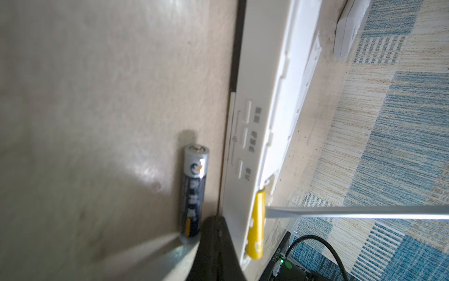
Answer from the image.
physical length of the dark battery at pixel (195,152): 39 mm
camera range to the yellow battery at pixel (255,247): 90 mm
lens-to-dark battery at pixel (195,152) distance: 60 mm
